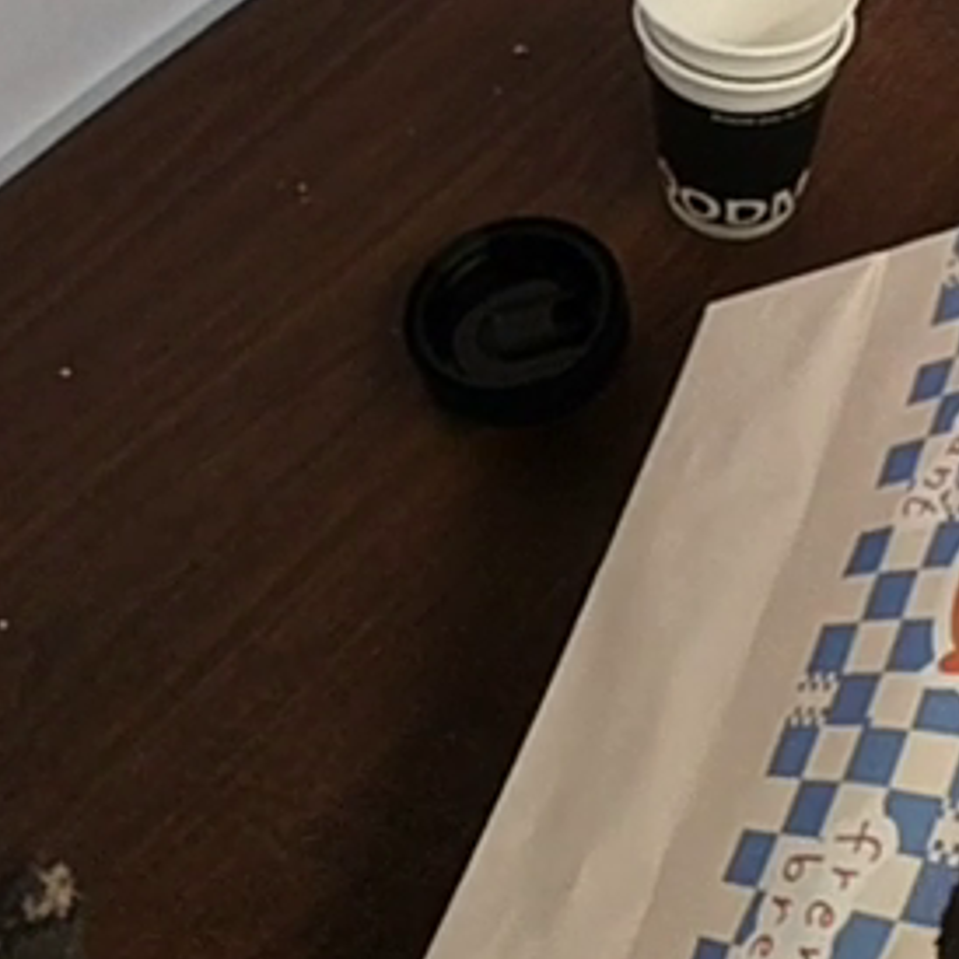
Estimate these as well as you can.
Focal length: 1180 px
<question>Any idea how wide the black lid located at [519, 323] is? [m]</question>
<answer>I'd say 0.090 m.</answer>
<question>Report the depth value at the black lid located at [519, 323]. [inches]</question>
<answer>That's 19.1 in.</answer>
